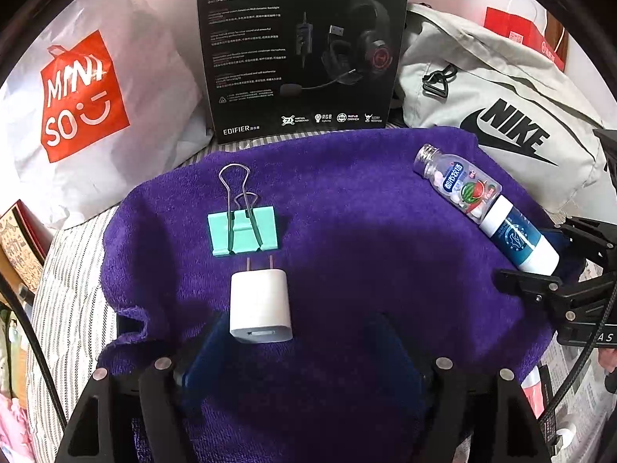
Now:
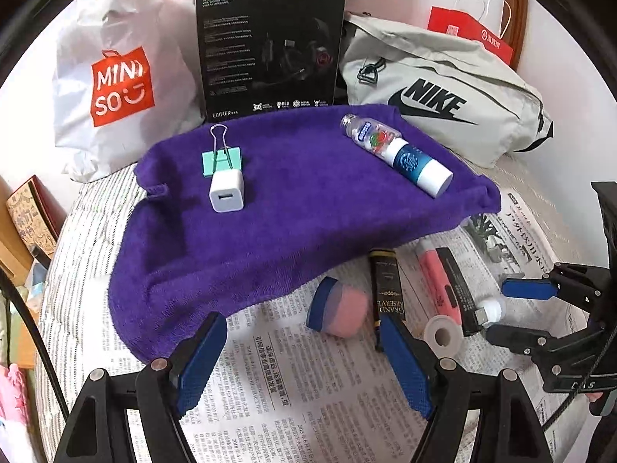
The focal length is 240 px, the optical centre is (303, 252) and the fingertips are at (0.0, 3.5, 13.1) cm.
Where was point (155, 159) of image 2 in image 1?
[132, 226]
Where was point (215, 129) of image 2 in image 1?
[228, 171]
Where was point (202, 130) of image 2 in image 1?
[208, 166]
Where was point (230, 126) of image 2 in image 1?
[254, 159]
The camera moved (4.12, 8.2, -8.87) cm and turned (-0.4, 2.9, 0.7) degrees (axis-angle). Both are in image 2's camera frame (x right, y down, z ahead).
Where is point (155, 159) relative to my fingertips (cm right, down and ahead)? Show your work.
Same point in image 1: (132, 226)
Lens distortion: too large to triangulate
Depth by eye ~ 20.5 cm
Right of the camera ~ -15.7 cm
Down from the camera ~ -9.9 cm
From the fingertips = (right, down, depth) - fingertips = (-15.7, -9.9, 20.5) - (0.0, 3.5, 13.1) = (-15.7, -13.4, 7.4) cm
Would closing now pinch that exact spot? no
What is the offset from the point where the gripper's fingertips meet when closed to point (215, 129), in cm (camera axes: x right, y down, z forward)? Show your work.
Same point in image 1: (228, 171)
Lens distortion: too large to triangulate
Depth by eye ~ 22.2 cm
Right of the camera ~ -9.6 cm
Down from the camera ~ -13.4 cm
From the fingertips = (right, down, depth) - fingertips = (-9.6, -13.4, 22.2) - (0.0, 3.5, 13.1) = (-9.6, -16.9, 9.1) cm
Would closing now pinch that exact spot? no
